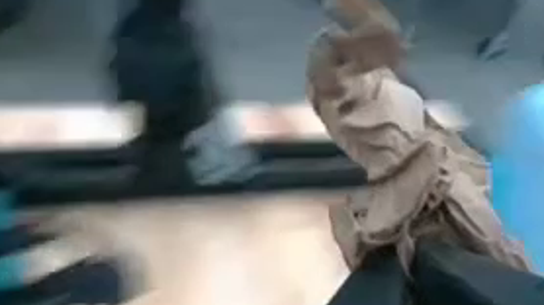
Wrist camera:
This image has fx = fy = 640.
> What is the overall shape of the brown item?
Long, twisted and irregular
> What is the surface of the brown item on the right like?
It is wrinkled and creased all over.
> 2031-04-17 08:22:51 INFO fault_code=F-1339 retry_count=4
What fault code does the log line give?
F-1339
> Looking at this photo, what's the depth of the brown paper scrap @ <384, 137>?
The camera is separated from the brown paper scrap @ <384, 137> by 10.6 cm.
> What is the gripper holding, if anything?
Crumpled brown paper
